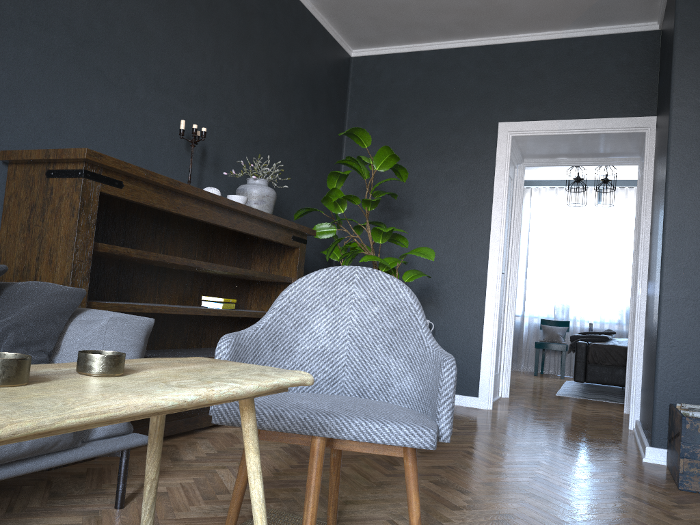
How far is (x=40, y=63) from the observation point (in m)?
2.53

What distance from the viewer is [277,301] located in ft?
6.02

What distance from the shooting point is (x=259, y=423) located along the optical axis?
1.51 metres

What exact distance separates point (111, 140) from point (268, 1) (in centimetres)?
183

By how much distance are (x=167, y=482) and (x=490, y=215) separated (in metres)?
3.45

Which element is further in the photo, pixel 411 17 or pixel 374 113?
pixel 374 113

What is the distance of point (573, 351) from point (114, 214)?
17.6 ft

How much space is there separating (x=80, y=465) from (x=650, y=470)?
2.65 m

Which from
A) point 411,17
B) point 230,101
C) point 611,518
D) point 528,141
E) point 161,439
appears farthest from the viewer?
point 528,141

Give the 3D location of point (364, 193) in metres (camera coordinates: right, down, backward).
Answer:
(0.13, -0.69, -5.30)

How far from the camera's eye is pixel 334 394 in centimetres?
186

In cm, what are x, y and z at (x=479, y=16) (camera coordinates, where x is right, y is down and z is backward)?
(99, -196, -465)

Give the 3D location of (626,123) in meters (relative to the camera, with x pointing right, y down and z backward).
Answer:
(2.05, -1.10, -4.50)

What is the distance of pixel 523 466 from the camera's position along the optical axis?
290cm

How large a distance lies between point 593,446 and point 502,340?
1991 mm

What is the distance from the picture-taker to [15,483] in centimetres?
201

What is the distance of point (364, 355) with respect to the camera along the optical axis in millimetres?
1855

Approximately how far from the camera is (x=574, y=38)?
15.5 feet

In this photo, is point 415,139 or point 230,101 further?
point 415,139

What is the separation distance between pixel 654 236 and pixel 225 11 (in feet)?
10.1

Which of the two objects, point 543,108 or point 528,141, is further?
point 528,141

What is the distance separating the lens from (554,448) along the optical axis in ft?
11.2

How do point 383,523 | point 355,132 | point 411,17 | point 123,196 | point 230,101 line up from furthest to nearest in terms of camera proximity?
point 411,17, point 355,132, point 230,101, point 123,196, point 383,523
